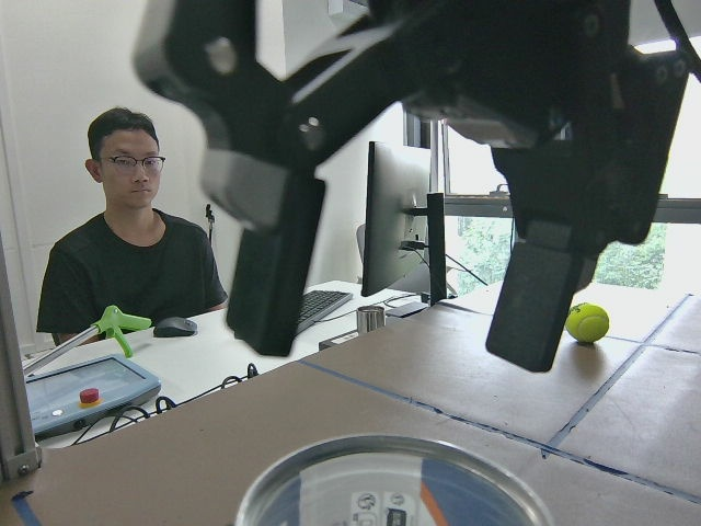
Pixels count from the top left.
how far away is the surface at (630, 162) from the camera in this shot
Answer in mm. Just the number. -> 192
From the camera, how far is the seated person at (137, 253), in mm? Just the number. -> 1436
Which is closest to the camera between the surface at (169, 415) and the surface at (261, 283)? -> surface at (261, 283)
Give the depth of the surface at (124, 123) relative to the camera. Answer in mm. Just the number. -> 1350
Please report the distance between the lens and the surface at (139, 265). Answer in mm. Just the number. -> 1432
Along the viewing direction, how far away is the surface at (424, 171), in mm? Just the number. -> 1360
